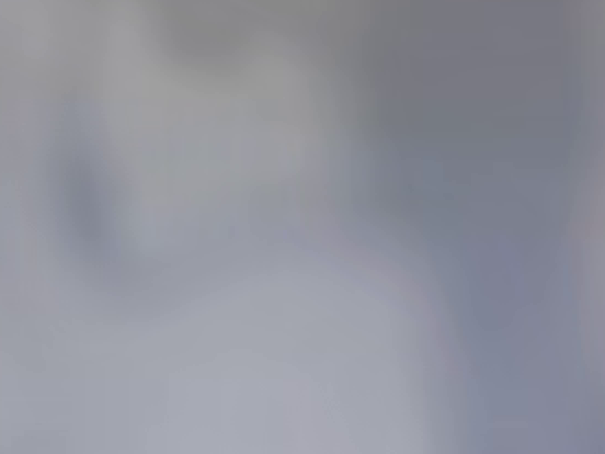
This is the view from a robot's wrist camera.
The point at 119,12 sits 0.30 m from the camera.
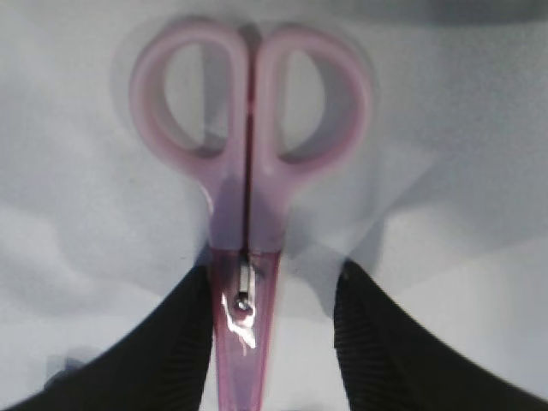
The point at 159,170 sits 0.10 m from the camera.
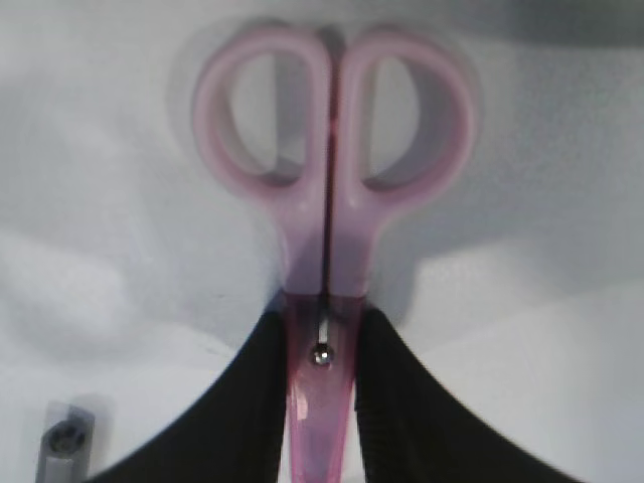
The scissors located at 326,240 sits 0.11 m from the camera.
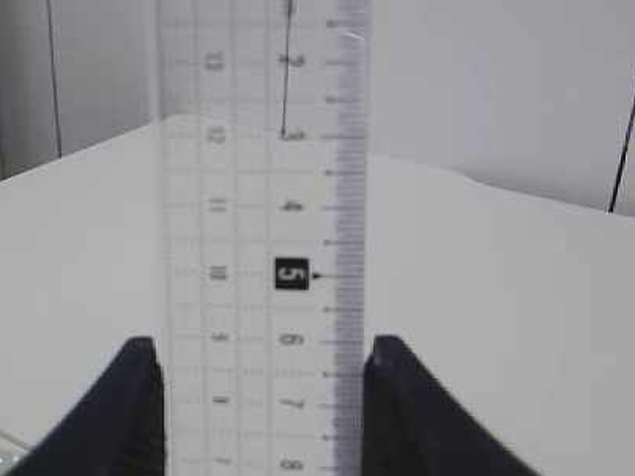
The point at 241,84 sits 0.11 m from the camera.
